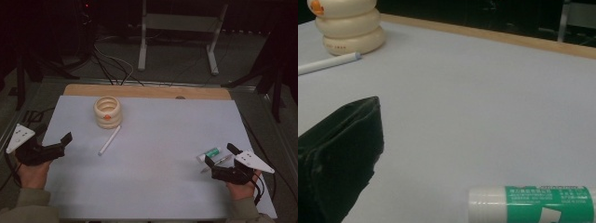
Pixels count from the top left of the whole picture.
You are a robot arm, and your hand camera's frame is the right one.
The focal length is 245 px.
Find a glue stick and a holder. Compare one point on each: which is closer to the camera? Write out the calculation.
Glue stick: at (541, 206), depth: about 15.9 cm
Holder: at (346, 20), depth: about 37.8 cm
Depths: 15.9 < 37.8
Closer to the camera: glue stick
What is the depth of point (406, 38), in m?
0.474
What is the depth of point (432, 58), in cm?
39.6
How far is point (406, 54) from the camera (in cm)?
41.5
